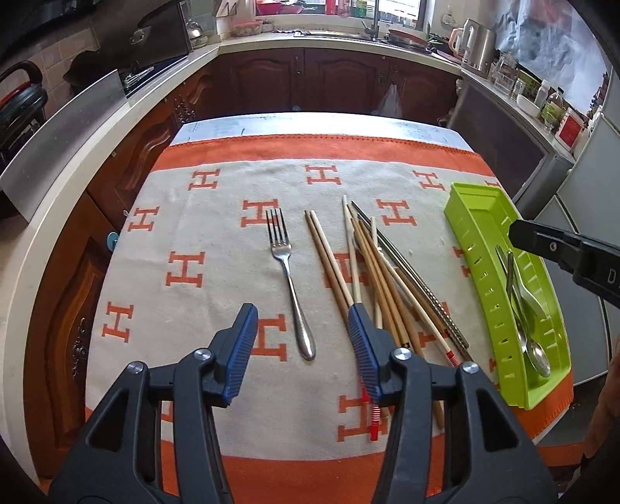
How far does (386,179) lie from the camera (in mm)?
333

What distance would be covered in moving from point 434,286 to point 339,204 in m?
0.15

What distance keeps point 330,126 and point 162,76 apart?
0.49 meters

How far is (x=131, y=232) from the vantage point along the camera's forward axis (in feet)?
0.89

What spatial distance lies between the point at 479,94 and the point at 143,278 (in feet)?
4.00

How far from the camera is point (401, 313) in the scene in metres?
0.21

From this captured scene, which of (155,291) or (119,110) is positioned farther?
(119,110)

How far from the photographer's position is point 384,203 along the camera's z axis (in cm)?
30.5

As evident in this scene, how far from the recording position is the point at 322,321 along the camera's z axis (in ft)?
0.72

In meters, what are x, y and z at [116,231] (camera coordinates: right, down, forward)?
(-0.360, -0.024, 0.353)

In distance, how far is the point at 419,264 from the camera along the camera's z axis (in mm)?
254

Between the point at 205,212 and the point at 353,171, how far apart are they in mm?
218

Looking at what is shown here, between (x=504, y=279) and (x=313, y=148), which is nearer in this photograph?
(x=504, y=279)

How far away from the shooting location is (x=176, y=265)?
0.25 meters

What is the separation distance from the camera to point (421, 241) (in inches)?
10.71

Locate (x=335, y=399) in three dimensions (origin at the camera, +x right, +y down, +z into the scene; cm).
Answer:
(2.8, 13.7, 17.6)

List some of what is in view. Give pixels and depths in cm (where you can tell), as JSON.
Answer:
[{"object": "H-patterned cloth", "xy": [202, 217], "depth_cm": 28.6}, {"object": "lime green tray", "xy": [477, 192], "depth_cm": 28.2}, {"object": "white counter", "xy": [78, 155]}, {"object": "steel fork", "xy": [289, 279], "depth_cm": 23.7}]

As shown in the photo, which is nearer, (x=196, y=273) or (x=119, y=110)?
(x=196, y=273)
